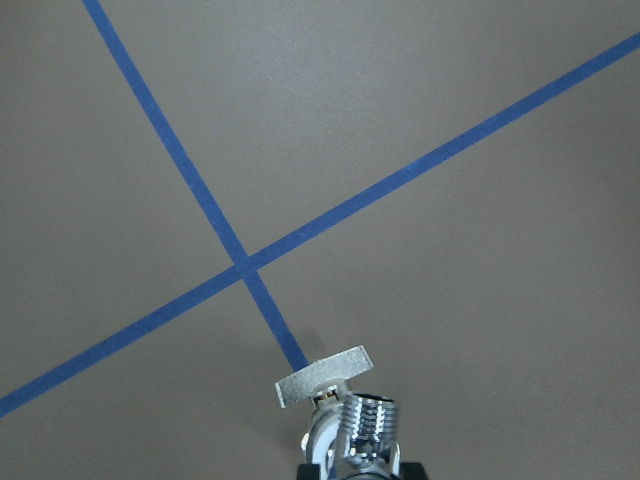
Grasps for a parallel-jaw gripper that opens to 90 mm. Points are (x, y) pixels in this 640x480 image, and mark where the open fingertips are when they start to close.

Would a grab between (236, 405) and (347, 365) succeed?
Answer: No

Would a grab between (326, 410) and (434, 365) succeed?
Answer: No

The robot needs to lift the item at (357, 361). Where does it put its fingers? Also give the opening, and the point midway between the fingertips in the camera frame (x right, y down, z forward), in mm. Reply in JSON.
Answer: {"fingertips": [[307, 341], [343, 413]], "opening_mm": 43, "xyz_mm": [3, 76, 254]}

